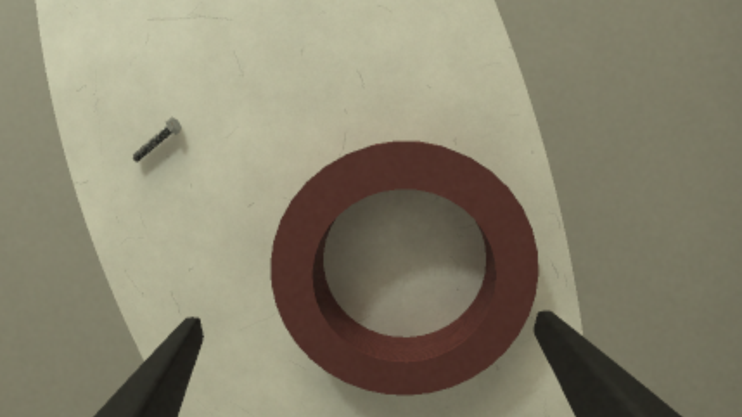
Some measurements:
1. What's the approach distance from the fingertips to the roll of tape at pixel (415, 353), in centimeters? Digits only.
4.5
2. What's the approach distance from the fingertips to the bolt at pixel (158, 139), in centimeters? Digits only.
9.3
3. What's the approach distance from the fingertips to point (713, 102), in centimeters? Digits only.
5.9
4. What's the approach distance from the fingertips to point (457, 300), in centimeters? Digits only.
6.3
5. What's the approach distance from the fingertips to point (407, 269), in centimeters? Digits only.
6.9
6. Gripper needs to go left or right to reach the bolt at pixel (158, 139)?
left
